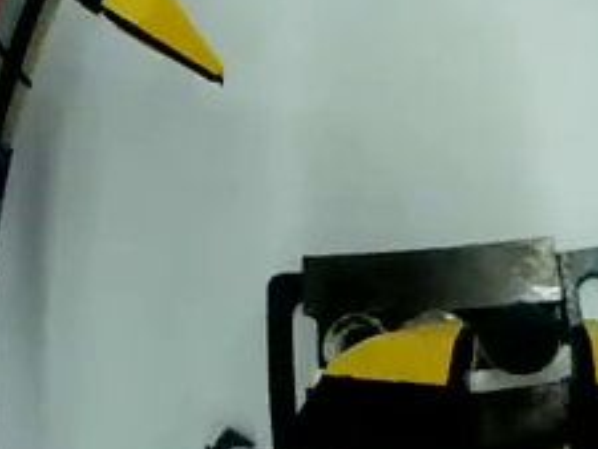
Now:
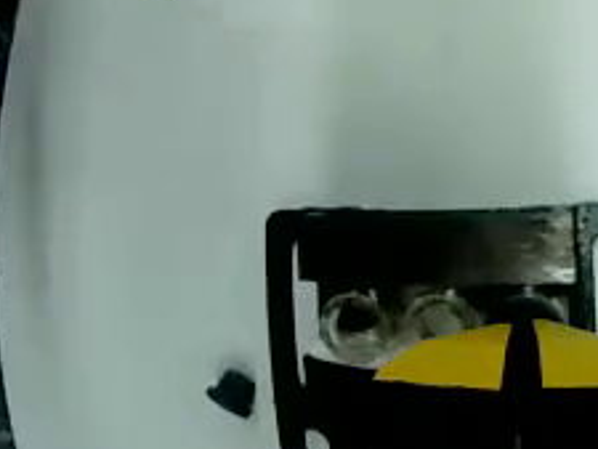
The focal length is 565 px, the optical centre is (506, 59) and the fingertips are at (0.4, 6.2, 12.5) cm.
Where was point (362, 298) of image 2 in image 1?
[369, 324]
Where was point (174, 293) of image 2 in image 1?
[172, 356]
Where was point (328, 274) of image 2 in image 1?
[330, 311]
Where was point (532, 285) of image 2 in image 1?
[525, 304]
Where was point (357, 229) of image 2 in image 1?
[361, 264]
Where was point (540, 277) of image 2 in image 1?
[530, 297]
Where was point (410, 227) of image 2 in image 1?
[408, 262]
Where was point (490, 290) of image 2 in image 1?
[487, 310]
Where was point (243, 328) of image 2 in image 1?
[241, 392]
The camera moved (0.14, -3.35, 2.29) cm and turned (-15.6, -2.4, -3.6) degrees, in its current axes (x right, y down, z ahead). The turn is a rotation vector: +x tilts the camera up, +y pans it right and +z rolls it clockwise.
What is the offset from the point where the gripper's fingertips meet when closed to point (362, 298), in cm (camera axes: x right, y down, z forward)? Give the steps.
Match in image 1: (369, 324)
Lens distortion: large, but it has little effect on this depth
Without the rotation = (369, 324) rotated by (15.6, 2.4, 3.6) degrees = (394, 145)
Parallax in y = 145 - 298 = -153 px
Pixels from centre = 145 - 59 = 86 px
Depth = (focal length · move down - pixels from centre · move ahead) / parallax = (565 · (-3.35) - 86 · 2.29) / (-153) = (-1892.75 - 196.94) / (-153) = -2089.69 / (-153) = 13.7 cm
Right of the camera ≈ -3.8 cm
Down from the camera ≈ 6.4 cm
Offset = (right, down, depth) - fingertips = (-3.8, 6.4, 13.7) - (0.4, 6.2, 12.5) = (-4.2, 0.2, 1.2) cm
Between the fingers? maybe
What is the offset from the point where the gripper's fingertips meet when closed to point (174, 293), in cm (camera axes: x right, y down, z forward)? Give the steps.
Match in image 1: (172, 356)
Lens distortion: too large to triangulate
Depth ≈ 18.3 cm
Right of the camera ≈ -13.2 cm
Down from the camera ≈ 9.4 cm
Offset = (right, down, depth) - fingertips = (-13.2, 9.4, 18.3) - (0.4, 6.2, 12.5) = (-13.6, 3.2, 5.8) cm
Between the fingers? no
